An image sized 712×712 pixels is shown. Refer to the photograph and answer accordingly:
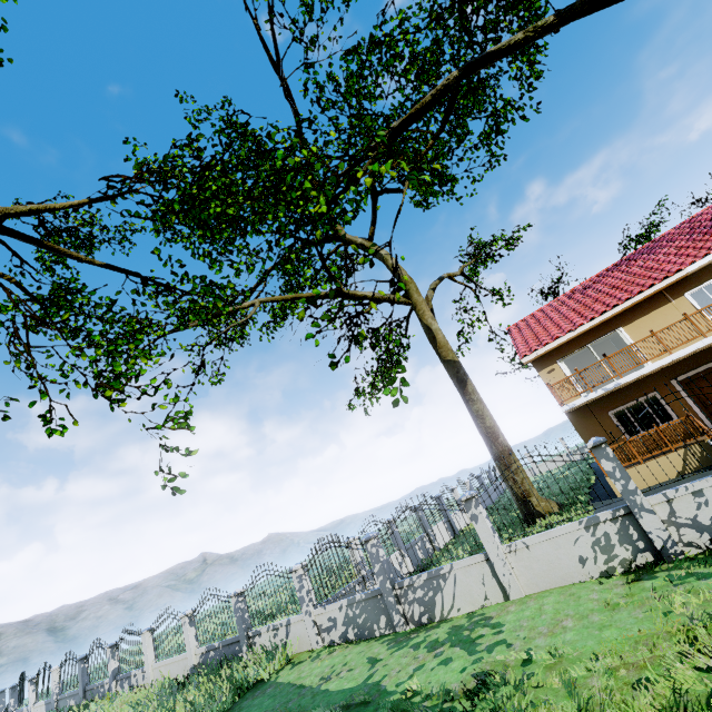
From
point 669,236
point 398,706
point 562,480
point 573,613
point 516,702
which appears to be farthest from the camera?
point 562,480

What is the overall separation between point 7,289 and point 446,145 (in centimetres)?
2061

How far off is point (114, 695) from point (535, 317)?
28.2 meters

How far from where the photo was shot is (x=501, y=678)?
516 cm

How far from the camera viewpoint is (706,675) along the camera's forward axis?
3467mm

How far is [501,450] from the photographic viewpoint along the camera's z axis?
1634cm

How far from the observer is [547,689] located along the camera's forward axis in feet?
15.0

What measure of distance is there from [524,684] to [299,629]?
28.3ft

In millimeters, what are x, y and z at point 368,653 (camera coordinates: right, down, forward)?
(305, 7099, 8492)

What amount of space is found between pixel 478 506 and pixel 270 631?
8564 millimetres

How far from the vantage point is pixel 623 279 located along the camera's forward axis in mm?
17641

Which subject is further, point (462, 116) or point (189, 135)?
point (462, 116)

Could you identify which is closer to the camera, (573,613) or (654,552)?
(573,613)

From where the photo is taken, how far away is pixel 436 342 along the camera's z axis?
59.9 ft

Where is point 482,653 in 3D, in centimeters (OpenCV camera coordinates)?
(219, 515, 616)

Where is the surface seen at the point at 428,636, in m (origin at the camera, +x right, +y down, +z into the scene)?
(1.62, 6.25, 7.92)

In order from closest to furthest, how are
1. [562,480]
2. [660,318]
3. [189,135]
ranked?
[189,135] < [660,318] < [562,480]

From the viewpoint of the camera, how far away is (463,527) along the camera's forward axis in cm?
2250

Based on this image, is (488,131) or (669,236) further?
(669,236)

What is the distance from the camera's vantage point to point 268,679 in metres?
9.86

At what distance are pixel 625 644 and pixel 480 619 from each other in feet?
11.6

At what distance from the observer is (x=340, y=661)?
8773 mm

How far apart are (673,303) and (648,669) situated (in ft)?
53.1
